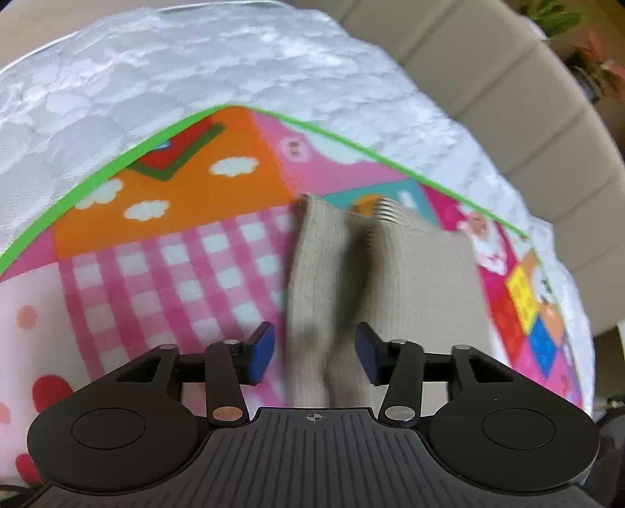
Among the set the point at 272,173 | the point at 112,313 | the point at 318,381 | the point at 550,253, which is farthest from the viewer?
the point at 550,253

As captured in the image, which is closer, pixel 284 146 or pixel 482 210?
pixel 284 146

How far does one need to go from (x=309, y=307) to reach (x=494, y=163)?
0.638 m

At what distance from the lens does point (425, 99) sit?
21.39 inches

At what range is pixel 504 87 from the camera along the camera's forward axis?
1.507 feet

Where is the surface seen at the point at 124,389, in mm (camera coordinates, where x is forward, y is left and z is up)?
(61, 51, -35)

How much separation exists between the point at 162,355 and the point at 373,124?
38.5 cm

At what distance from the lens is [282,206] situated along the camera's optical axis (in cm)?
23.1

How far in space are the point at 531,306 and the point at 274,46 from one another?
0.595 metres

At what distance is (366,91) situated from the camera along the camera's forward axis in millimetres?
414

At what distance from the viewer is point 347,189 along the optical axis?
0.277 metres

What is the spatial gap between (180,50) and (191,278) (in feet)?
1.010

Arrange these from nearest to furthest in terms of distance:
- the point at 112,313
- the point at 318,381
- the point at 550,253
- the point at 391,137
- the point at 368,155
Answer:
the point at 112,313, the point at 318,381, the point at 368,155, the point at 391,137, the point at 550,253

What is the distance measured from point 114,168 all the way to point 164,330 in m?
0.121

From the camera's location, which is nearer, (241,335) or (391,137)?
(241,335)

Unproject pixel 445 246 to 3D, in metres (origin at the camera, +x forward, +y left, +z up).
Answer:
(0.239, -0.115, 0.011)

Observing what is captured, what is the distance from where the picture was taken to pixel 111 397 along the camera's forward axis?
0.056 metres

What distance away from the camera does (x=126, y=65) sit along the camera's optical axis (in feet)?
0.738

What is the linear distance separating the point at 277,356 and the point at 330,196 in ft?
0.495

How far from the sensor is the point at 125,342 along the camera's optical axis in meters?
0.127

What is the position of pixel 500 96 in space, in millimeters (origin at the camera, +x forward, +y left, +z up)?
(477, -416, 360)

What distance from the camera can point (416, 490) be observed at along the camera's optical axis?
36mm
